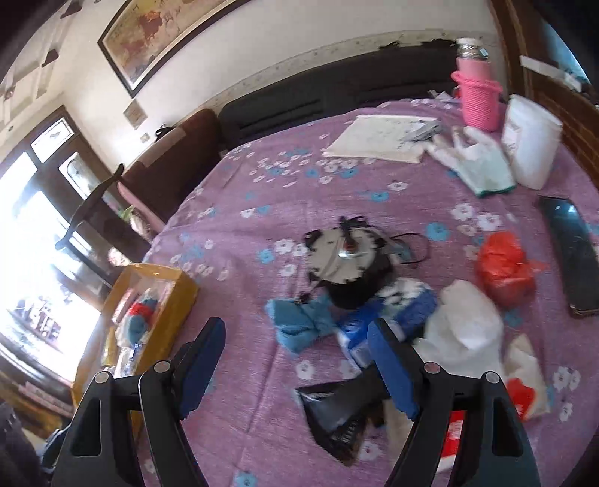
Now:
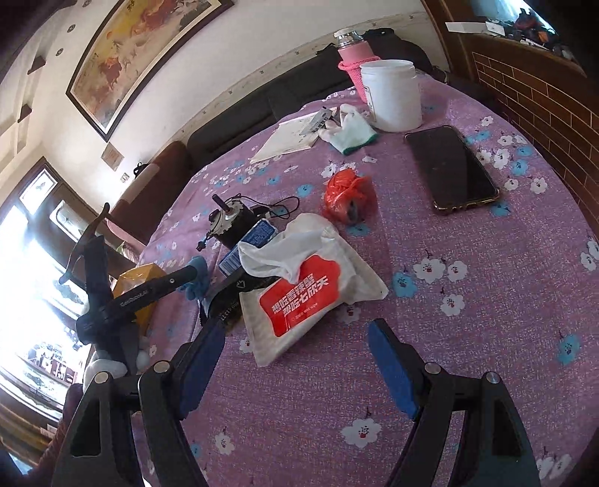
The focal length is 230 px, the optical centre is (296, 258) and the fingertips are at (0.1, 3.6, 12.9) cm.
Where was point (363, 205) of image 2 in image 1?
[524, 291]
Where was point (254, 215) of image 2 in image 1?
[383, 259]
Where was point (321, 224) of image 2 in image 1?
[489, 308]
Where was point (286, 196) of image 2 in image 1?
[407, 231]
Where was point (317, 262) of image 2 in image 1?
[518, 387]
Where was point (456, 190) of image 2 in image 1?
[594, 291]
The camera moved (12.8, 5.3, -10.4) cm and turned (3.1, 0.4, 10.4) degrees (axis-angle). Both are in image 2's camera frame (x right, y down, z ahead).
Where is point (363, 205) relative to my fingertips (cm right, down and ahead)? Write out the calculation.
Same point in image 1: (524, 291)
Lens distortion: too large to triangulate
Depth by eye ≈ 22.7 cm
Right of the camera ≈ 7.0 cm
Down from the camera ≈ -5.5 cm
Offset = (right, down, depth) - fingertips = (7.0, -5.5, 22.7) - (0.1, 3.6, 12.9) = (6.9, -9.1, 9.8) cm
If I closed now, would that point be between the fingertips? no
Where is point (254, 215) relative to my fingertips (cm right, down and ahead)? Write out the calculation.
Same point in image 1: (383, 259)
Lens distortion: small
Corrected for the turn = (383, 259) rotated by (-3.1, -0.4, -10.4) degrees = (381, 256)
Shift in x = 381 - 254 = 127 px
Pixels from centre = 381 - 296 = 85 px
Depth = (focal length * move right - pixels from centre * move ahead) / shift = (230 * 12.8 - 85 * (-10.4)) / 127 = (2944 - (-884)) / 127 = 3828 / 127 = 30.1 cm
Right of the camera = (x - centre x) * depth / focal length = (254 - 296) * 30.1 / 230 = -5.5 cm
Down from the camera = (y - centre y) * depth / focal length = (215 - 258) * 30.1 / 230 = -5.6 cm
Offset = (right, down, depth) - fingertips = (-5.5, -5.6, 30.1) - (0.1, 3.6, 12.9) = (-5.6, -9.2, 17.2) cm
If I closed now, would that point be between the fingertips? no
